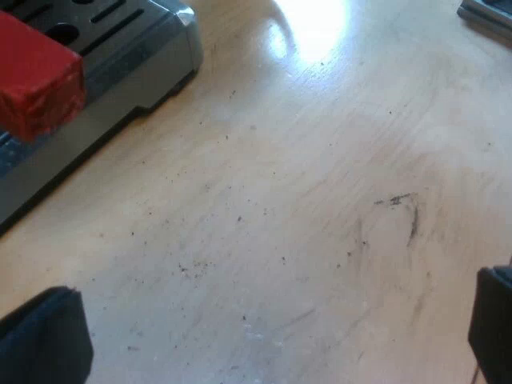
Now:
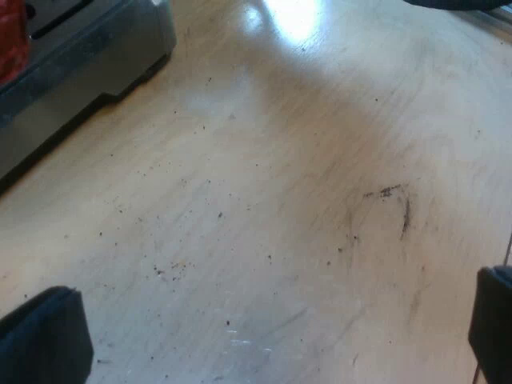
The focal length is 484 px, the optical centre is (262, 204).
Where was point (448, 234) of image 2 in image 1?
[453, 242]
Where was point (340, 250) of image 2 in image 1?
[349, 254]
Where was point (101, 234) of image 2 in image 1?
[132, 233]
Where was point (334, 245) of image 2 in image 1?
[344, 249]
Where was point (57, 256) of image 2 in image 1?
[93, 253]
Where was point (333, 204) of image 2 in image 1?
[344, 211]
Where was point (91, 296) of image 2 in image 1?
[123, 289]
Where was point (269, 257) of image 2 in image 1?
[282, 258]
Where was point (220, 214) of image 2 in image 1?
[239, 218]
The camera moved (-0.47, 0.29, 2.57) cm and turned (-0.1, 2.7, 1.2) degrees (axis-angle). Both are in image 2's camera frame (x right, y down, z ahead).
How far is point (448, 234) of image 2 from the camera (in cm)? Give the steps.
Same point in image 1: (453, 242)
Lens distortion: small
Corrected for the turn = (453, 242) rotated by (0.1, -2.7, -1.2) degrees = (428, 237)
Shift in x = 428 - 448 = -20 px
Pixels from centre = 428 - 262 = 166 px
Depth = (focal length * move right - pixels from centre * move ahead) / shift = (484 * (-0.47) - 166 * 2.57) / (-20) = (-227.48 - 426.62) / (-20) = -654.1 / (-20) = 32.7 cm
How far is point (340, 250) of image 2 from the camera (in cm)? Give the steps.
Same point in image 1: (349, 254)
Lens distortion: small
Corrected for the turn = (349, 254) rotated by (0.1, -2.7, -1.2) degrees = (327, 251)
Shift in x = 327 - 340 = -13 px
Pixels from centre = 327 - 262 = 65 px
Depth = (focal length * move right - pixels from centre * move ahead) / shift = (484 * (-0.47) - 65 * 2.57) / (-13) = (-227.48 - 167.05) / (-13) = -394.53 / (-13) = 30.3 cm
